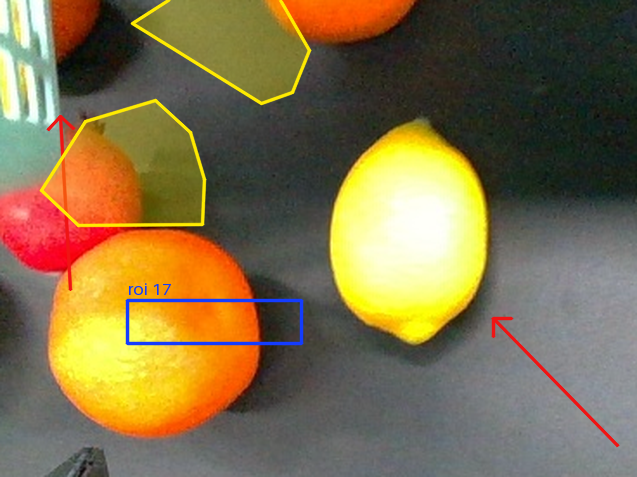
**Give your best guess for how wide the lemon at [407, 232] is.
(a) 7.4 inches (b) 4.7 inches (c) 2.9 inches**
(c) 2.9 inches

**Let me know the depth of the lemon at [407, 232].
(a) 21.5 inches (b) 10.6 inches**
(b) 10.6 inches

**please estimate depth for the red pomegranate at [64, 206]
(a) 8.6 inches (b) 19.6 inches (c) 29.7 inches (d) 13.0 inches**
(d) 13.0 inches

